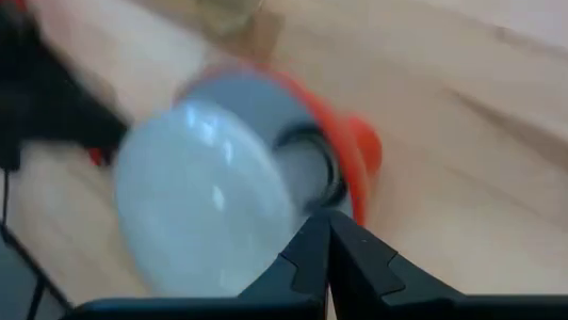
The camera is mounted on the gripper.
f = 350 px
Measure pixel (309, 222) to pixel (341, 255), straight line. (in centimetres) approx. 1.5 centimetres
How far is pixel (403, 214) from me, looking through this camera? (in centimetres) approx. 25.1 centimetres
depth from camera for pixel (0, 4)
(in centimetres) approx. 14.6 centimetres
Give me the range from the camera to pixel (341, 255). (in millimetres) approx. 83 millimetres
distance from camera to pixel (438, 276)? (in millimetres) approx. 239 millimetres
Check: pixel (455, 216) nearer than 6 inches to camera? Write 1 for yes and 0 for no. 0
